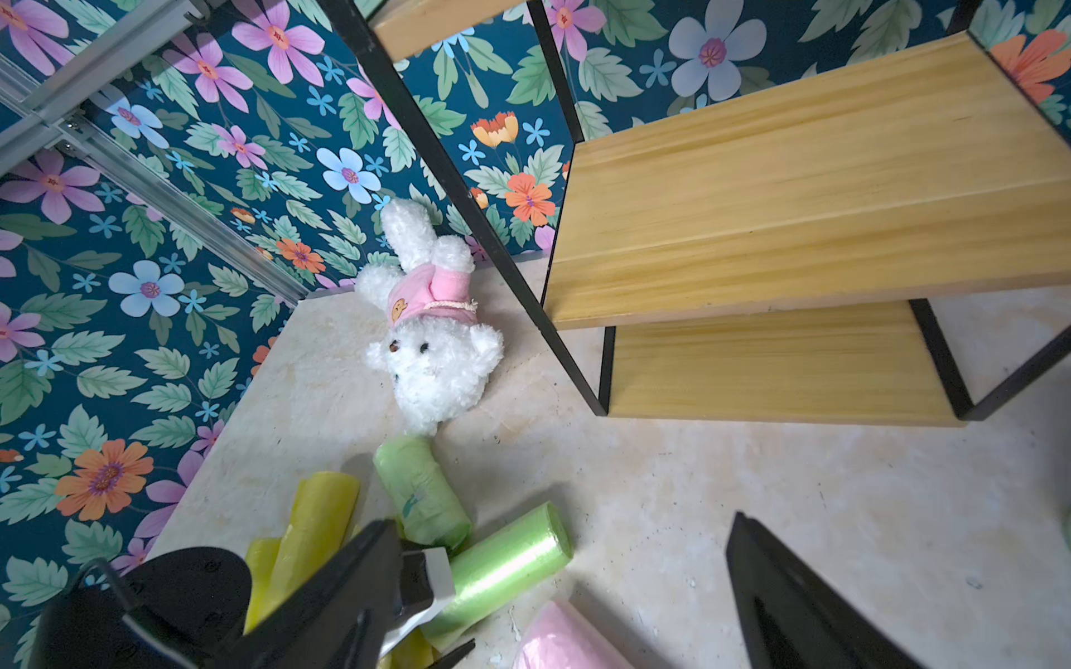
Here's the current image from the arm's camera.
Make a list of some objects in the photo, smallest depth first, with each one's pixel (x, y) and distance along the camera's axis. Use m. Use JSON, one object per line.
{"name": "green plastic roll", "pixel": [430, 513], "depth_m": 0.362}
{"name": "white plush toy", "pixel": [438, 357], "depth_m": 0.408}
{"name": "yellow plastic roll", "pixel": [324, 505], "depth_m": 0.418}

